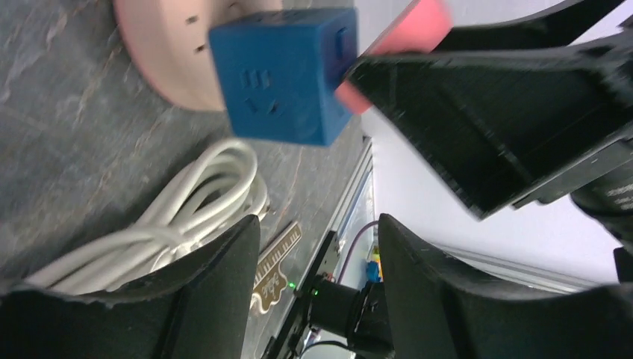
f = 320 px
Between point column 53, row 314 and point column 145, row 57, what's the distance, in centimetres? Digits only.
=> 14.5
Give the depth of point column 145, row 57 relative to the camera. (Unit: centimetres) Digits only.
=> 15.2
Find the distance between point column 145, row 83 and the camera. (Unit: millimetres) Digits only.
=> 164
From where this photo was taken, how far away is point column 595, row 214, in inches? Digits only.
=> 6.1
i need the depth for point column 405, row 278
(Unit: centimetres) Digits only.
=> 9.8
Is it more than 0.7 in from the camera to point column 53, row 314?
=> Yep.
